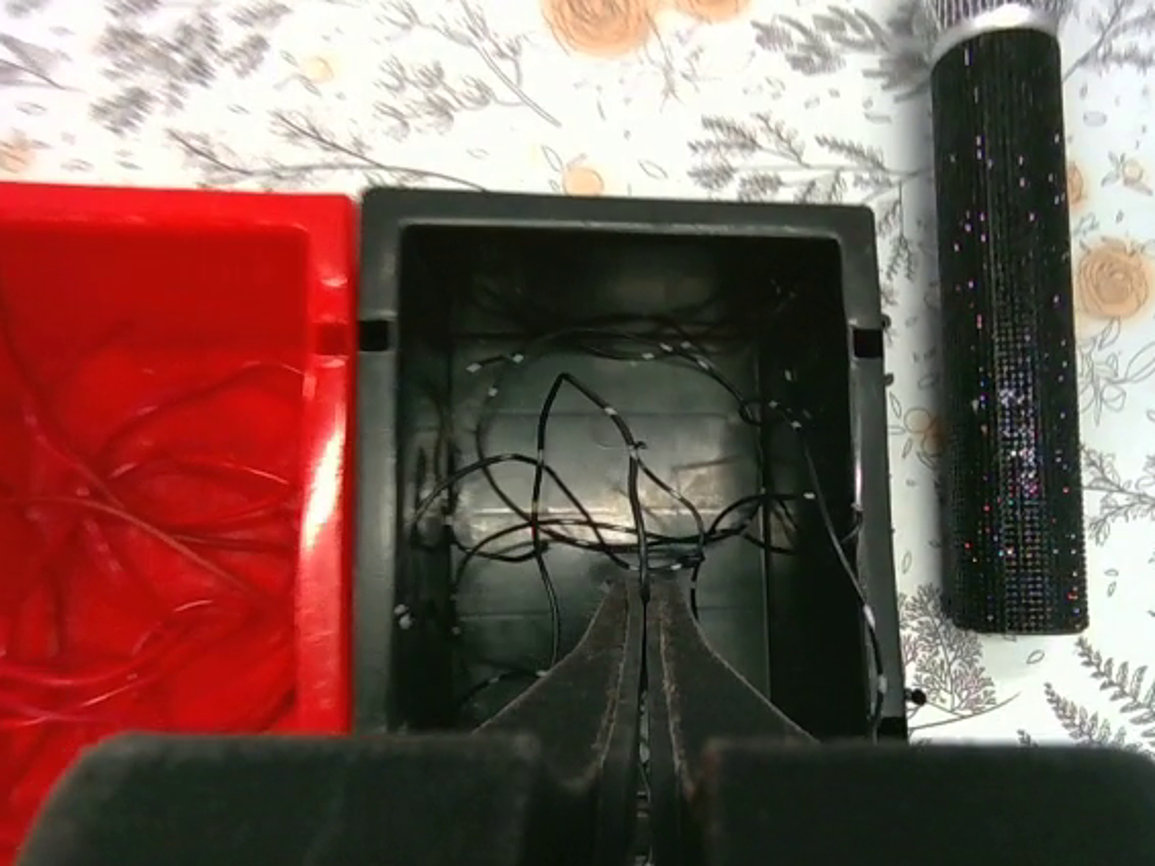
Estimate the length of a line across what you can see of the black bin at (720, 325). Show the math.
Physical size ~ 11.8 cm
Edge pixels: (356, 459), (885, 466)
Apparent size = sqrt((885 - 356)**2 + (466 - 459)**2) = 529 px
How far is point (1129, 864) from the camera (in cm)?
3.1
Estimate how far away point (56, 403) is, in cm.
23.3
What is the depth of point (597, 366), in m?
0.257
